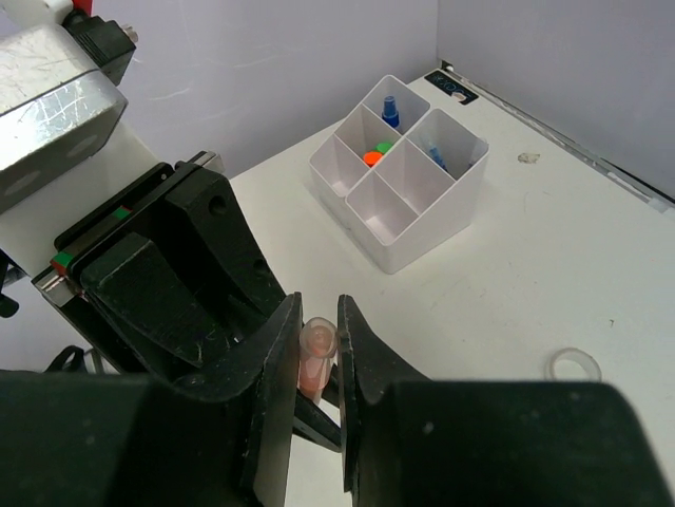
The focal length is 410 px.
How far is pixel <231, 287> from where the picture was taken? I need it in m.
about 0.163 meters

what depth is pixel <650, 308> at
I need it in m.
about 0.458 meters

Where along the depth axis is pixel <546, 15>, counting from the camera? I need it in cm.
about 55.8 centimeters

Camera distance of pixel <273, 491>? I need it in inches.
about 3.2 inches

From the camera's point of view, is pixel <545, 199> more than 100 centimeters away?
no

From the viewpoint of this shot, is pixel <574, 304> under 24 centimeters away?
no

